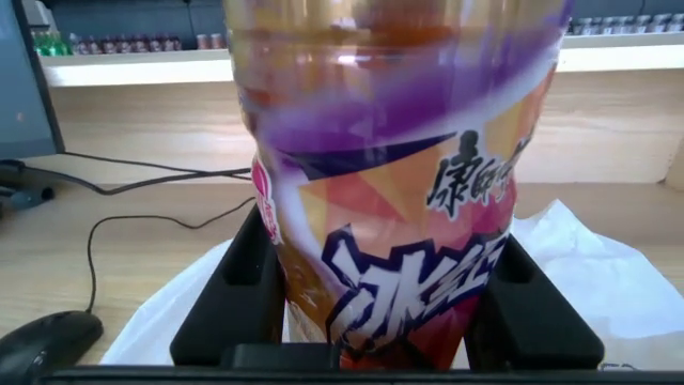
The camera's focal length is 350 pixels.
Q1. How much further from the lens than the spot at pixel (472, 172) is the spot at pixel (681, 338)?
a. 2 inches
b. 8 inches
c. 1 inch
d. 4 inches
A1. d

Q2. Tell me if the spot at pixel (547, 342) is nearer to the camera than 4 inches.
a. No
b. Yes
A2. b

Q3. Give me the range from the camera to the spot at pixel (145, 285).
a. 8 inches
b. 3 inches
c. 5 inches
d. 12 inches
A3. d

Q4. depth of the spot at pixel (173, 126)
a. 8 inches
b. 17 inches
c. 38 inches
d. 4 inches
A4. b

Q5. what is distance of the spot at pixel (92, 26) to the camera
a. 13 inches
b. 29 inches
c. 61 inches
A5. c

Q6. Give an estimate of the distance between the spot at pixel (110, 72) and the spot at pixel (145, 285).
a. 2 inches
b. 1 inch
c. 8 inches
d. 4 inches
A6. c

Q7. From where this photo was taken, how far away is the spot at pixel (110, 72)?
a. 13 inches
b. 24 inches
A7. a

